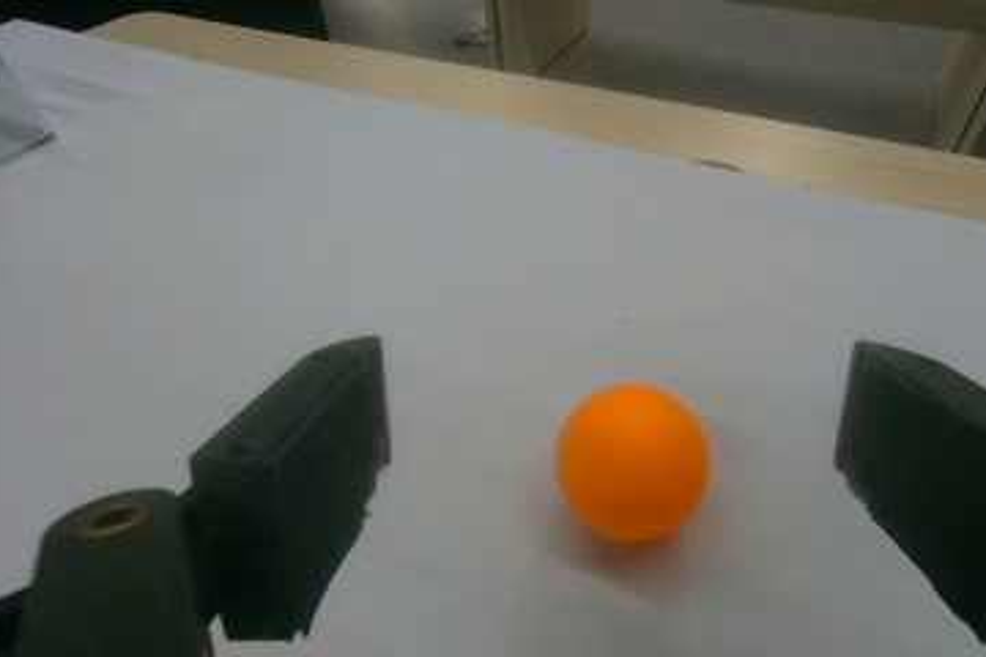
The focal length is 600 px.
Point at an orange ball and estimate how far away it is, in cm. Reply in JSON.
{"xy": [631, 461], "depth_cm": 14.5}
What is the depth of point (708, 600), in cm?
15.5
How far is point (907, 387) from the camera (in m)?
0.08
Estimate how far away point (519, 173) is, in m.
0.29
